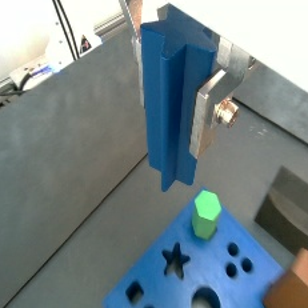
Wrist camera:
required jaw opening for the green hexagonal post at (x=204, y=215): 3.6 cm
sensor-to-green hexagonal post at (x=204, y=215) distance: 31.2 cm
